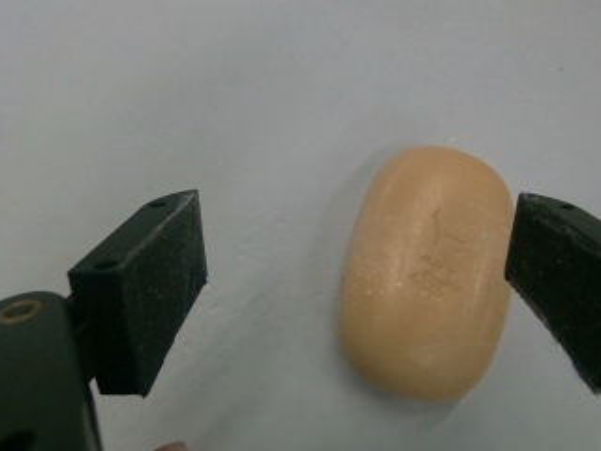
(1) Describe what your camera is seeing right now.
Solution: A smooth, rounded tan bar that looks like soap rests on a pale grey surface, close to the right gripper finger. Dark gripper fingers show at the left and right edges, and a small bit of something reddish peeks in at the bottom.
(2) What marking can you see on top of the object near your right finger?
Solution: It has a faint, worn imprint pressed into its surface.
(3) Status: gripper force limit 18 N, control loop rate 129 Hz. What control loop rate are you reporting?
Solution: 129 Hz
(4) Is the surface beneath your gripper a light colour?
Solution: Yes, it's pale grey.
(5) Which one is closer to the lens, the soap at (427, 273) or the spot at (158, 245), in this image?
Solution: The spot at (158, 245).
